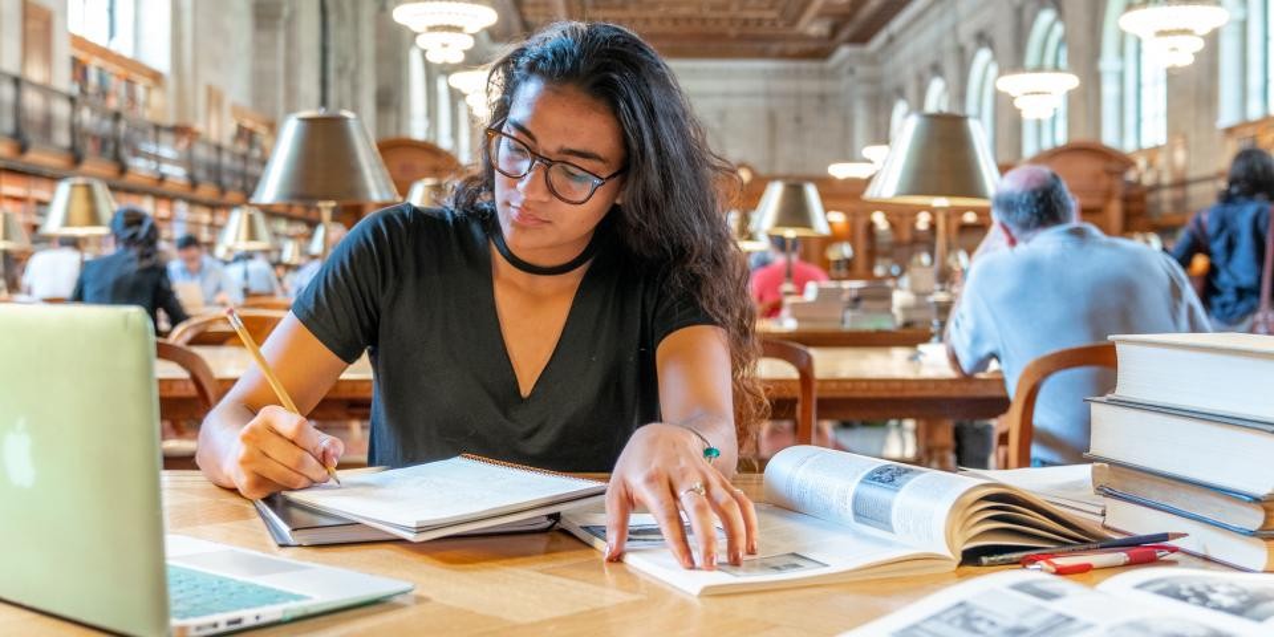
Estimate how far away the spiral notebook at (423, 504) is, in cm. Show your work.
Endpoints: (282, 494), (605, 484)
Real size: about 32.4 cm
Apparent size = sqrt((605 - 282)^2 + (494 - 484)^2) = 323 px
Focal length: about 1340 px
Distance from the camera = focal length * real size / apparent size = 1340 * 32.4 / 323 = 134.4 cm
